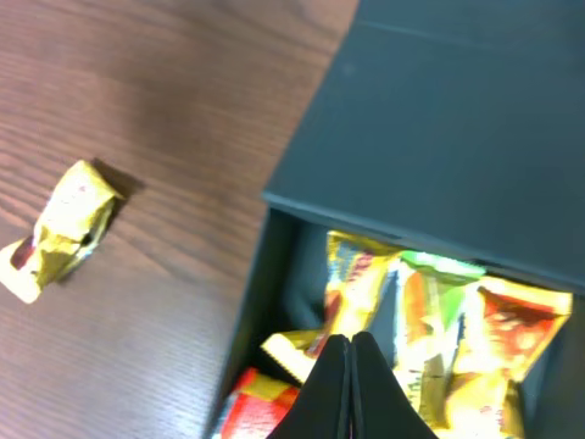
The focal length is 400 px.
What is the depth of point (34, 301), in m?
0.322
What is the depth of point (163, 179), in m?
0.321
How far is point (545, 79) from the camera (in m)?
0.281
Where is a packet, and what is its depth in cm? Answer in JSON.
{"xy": [29, 264], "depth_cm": 29.2}
